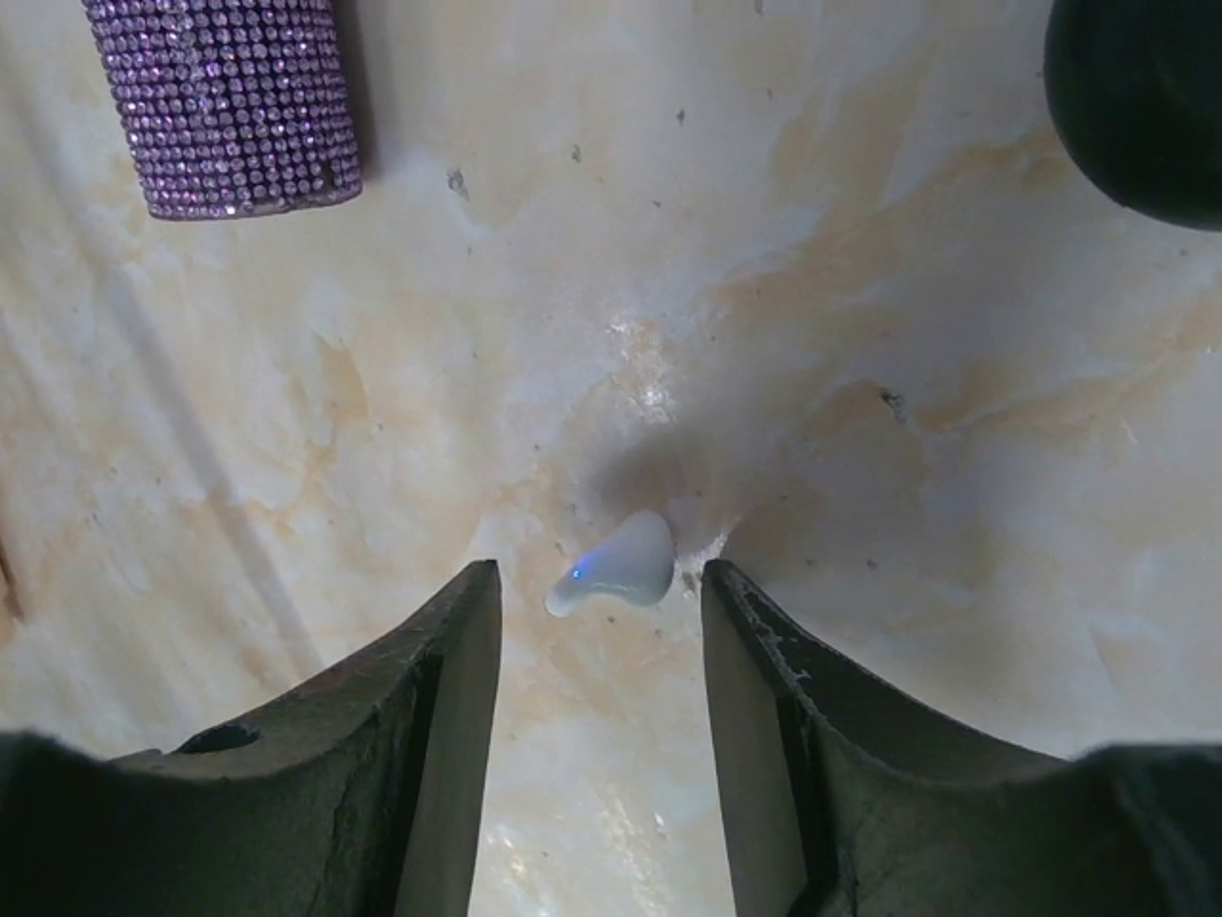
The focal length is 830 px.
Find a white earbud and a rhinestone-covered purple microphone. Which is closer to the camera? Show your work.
White earbud: at (627, 568), depth ≈ 14.9 cm
Rhinestone-covered purple microphone: at (222, 67), depth ≈ 12.4 cm
Comparison: 12.4 < 14.9
Answer: rhinestone-covered purple microphone
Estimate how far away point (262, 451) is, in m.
0.206
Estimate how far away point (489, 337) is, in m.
0.157
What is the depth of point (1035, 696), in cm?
13.0
